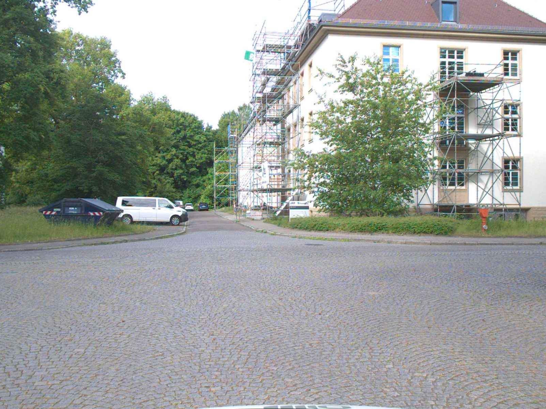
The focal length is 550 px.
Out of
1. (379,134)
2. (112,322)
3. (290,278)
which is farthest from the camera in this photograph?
(379,134)

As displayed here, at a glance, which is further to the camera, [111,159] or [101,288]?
[111,159]

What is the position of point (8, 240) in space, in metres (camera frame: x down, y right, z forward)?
(1.36, -10.45, 21.84)

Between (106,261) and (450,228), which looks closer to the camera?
(106,261)

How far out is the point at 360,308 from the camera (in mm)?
8067

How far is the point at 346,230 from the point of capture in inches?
1050

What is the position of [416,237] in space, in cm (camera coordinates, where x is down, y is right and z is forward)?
(135, 618, 2372)

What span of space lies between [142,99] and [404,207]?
46570mm

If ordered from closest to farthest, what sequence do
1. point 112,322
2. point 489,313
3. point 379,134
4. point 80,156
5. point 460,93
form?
point 112,322, point 489,313, point 379,134, point 460,93, point 80,156

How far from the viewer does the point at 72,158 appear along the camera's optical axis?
54.1 meters

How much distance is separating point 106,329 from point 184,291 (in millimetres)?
2820

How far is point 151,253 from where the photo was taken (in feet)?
54.3

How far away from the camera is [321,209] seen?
3126cm

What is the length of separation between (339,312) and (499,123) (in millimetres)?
32778

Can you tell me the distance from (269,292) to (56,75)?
35596mm

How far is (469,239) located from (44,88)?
30367mm

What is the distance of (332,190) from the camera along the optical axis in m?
31.0

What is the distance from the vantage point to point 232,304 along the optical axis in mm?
8536

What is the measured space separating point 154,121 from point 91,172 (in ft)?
43.6

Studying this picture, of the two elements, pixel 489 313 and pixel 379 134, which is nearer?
pixel 489 313

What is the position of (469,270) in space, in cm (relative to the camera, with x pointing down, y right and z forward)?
(142, 445, 1246)

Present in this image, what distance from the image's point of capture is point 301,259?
15048 millimetres

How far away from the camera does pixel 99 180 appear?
56.5 metres
